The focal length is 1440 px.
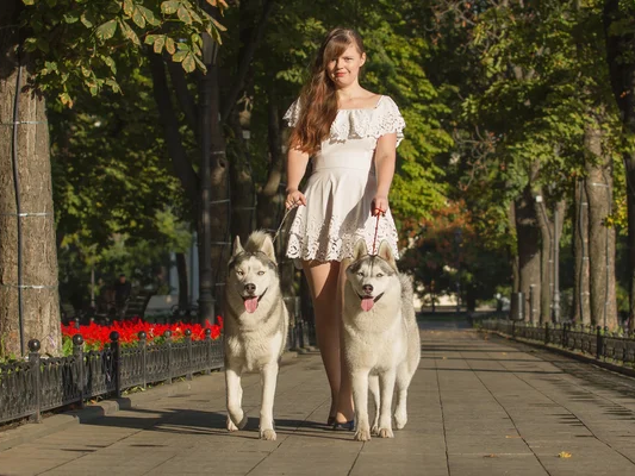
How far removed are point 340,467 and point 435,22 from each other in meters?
36.9

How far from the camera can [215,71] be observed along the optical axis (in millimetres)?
25398

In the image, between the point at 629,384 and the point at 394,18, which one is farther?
the point at 394,18

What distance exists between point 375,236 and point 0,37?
6026 mm

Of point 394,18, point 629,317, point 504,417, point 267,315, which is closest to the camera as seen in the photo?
point 267,315

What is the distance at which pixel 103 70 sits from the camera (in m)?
17.4

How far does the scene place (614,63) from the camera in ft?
86.5

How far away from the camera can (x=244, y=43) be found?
28759 millimetres

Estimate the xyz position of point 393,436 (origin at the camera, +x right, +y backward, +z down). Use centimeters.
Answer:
(57, -1074, 148)

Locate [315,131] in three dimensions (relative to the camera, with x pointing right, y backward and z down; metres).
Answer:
(-0.02, -10.95, -0.81)

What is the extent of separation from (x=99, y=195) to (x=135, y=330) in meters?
23.7

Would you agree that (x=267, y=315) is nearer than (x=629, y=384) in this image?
Yes

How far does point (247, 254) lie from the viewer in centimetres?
1040

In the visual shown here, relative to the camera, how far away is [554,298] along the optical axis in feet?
194

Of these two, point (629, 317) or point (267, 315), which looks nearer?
point (267, 315)

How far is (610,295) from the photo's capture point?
38.9 metres

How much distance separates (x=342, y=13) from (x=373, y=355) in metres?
20.6

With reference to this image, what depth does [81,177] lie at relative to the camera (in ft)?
134

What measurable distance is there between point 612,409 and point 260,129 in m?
24.4

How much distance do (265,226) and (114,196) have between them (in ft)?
33.4

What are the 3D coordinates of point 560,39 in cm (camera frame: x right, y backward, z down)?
(528, -3124, -431)

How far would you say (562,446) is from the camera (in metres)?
10.2

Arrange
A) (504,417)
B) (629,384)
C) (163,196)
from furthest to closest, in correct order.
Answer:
(163,196) > (629,384) > (504,417)
